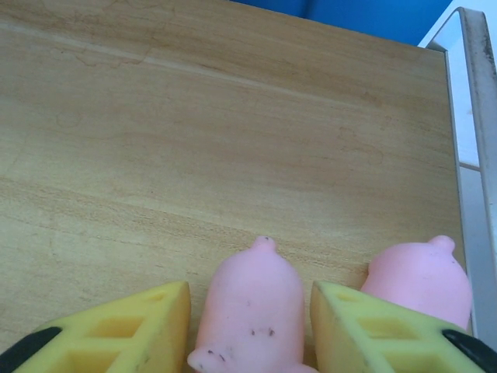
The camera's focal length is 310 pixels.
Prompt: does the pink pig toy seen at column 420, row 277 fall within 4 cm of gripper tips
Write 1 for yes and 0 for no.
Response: 0

